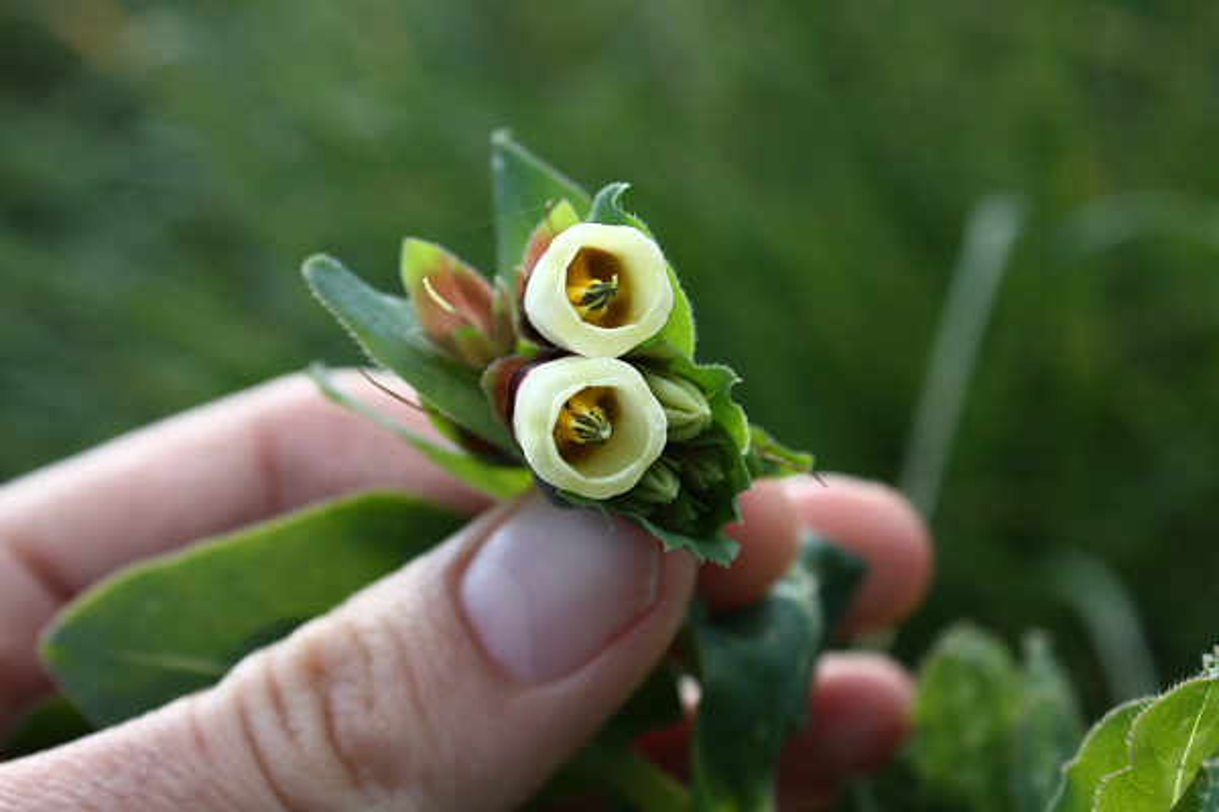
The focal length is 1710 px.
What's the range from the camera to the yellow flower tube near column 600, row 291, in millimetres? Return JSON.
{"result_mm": 101}
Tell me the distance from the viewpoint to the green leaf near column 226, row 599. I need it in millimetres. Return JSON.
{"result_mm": 135}
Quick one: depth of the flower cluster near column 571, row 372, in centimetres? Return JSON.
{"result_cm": 10.0}
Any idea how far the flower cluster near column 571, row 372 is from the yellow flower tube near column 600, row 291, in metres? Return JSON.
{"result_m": 0.005}
